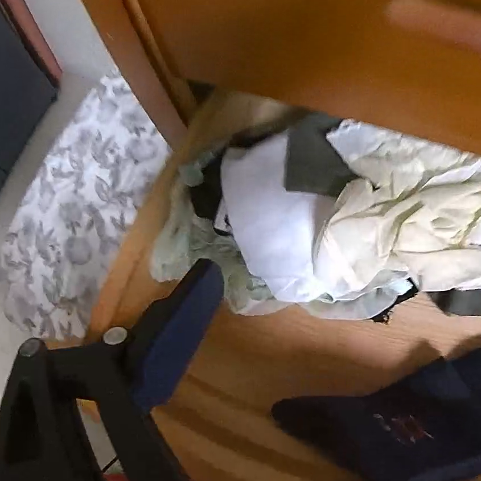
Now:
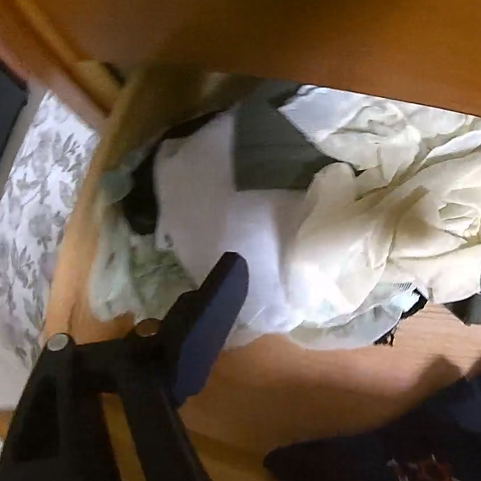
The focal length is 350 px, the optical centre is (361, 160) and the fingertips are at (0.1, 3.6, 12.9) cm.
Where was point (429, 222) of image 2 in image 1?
[423, 227]
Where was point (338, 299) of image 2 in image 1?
[351, 278]
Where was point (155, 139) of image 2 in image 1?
[222, 145]
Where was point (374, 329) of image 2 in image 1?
[375, 306]
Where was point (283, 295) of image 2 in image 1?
[311, 270]
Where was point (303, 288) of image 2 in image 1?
[327, 267]
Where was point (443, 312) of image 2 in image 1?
[427, 303]
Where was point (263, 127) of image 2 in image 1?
[311, 148]
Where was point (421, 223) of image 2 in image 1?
[417, 227]
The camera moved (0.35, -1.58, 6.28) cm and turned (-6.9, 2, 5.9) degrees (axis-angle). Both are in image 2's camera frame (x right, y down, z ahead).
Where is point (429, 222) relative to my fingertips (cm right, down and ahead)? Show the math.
In image 1: (423, 227)
Lens distortion: small
With the camera's turn undone = (423, 227) rotated by (6.9, -2, -5.9) degrees = (414, 178)
Parallax in y = 178 - 222 = -44 px
Pixels from centre = 178 - 160 = 18 px
Depth = (focal length * move down - pixels from centre * move ahead) / parallax = (350 * (-1.58) - 18 * 6.28) / (-44) = (-553 - 113.04) / (-44) = -666.04 / (-44) = 15.1 cm
Right of the camera = (x - centre x) * depth / focal length = (429 - 361) * 15.1 / 350 = 2.9 cm
Down from the camera = (y - centre y) * depth / focal length = (222 - 160) * 15.1 / 350 = 2.7 cm
From the fingertips = (right, down, depth) - fingertips = (2.9, 2.7, 15.1) - (0.1, 3.6, 12.9) = (2.8, -0.9, 2.2) cm
Between the fingers? no
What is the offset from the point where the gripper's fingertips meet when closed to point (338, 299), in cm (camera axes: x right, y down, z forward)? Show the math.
In image 1: (351, 278)
Lens distortion: small
With the camera's turn undone = (351, 278) rotated by (6.9, -2, -5.9) degrees = (349, 234)
Parallax in y = 234 - 299 = -65 px
Pixels from centre = 234 - 160 = 74 px
Depth = (focal length * move down - pixels from centre * move ahead) / parallax = (350 * (-1.58) - 74 * 6.28) / (-65) = (-553 - 464.72) / (-65) = -1017.72 / (-65) = 15.7 cm
Right of the camera: about -1.1 cm
Down from the camera: about 6.6 cm
From the fingertips = (right, down, depth) - fingertips = (-1.1, 6.6, 15.7) - (0.1, 3.6, 12.9) = (-1.2, 3.0, 2.8) cm
Between the fingers? no
